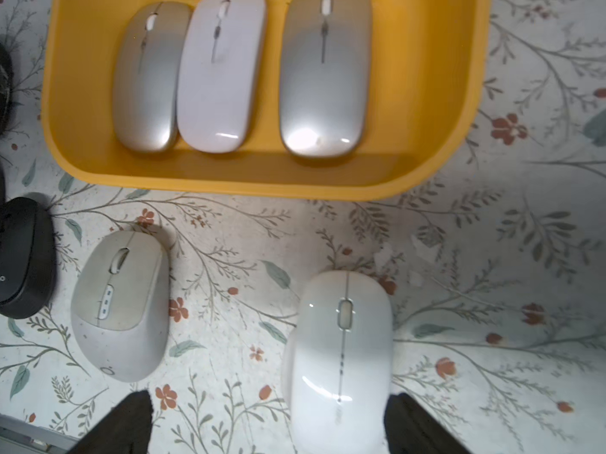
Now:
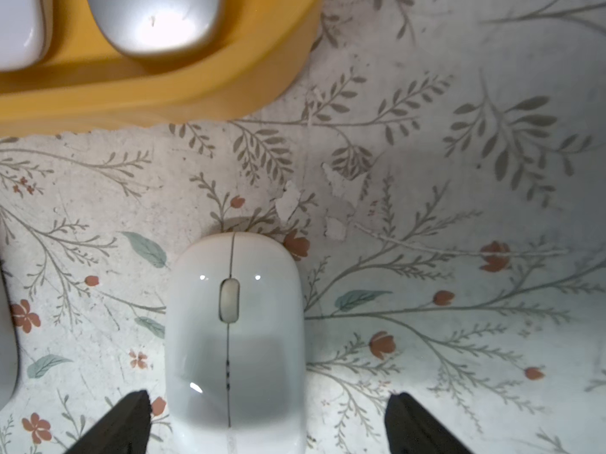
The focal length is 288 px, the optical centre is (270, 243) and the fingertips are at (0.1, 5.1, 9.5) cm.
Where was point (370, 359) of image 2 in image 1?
[435, 377]
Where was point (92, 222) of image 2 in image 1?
[241, 251]
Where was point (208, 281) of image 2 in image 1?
[330, 299]
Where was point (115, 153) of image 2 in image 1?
[266, 208]
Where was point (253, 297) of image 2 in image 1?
[360, 315]
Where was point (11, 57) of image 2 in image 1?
[219, 146]
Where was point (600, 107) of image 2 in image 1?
out of view
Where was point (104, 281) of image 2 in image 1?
[242, 292]
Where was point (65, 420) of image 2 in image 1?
[189, 393]
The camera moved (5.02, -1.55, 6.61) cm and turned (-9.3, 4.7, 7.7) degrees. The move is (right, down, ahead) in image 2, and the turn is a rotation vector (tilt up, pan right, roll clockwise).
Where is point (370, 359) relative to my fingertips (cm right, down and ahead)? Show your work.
In image 1: (435, 377)
Lens distortion: small
With the camera's turn undone = (435, 377) rotated by (9.3, -4.7, -7.7) degrees = (409, 300)
Parallax in y = 300 - 359 = -59 px
Pixels from centre = 300 - 243 = 57 px
Depth = (focal length · move down - pixels from centre · move ahead) / parallax = (288 · (-1.55) - 57 · 6.61) / (-59) = (-446.4 - 376.77) / (-59) = -823.17 / (-59) = 14.0 cm
Right of the camera ≈ 4.8 cm
Down from the camera ≈ 5.2 cm
From the fingertips = (right, down, depth) - fingertips = (4.8, 5.2, 14.0) - (0.1, 5.1, 9.5) = (4.7, 0.1, 4.5) cm
If I closed now, would that point be between the fingertips? no
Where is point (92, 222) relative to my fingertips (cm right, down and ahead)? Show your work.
In image 1: (241, 251)
Lens distortion: small
With the camera's turn undone = (241, 251) rotated by (9.3, -4.7, -7.7) degrees = (215, 209)
Parallax in x = 215 - 92 = 123 px
Pixels from centre = 215 - 270 = -55 px
Depth = (focal length · move right - pixels from centre · move ahead) / parallax = (288 · 5.02 - (-55) · 6.61) / 123 = (1445.76 - (-363.55)) / 123 = 1809.31 / 123 = 14.7 cm
Right of the camera = (x - centre x) · depth / focal length = (92 - 270) · 14.7 / 288 = -9.1 cm
Down from the camera = (y - centre y) · depth / focal length = (222 - 243) · 14.7 / 288 = -1.1 cm
From the fingertips = (right, down, depth) - fingertips = (-9.1, -1.1, 14.7) - (0.1, 5.1, 9.5) = (-9.2, -6.2, 5.2) cm
If I closed now, would that point be between the fingertips? no
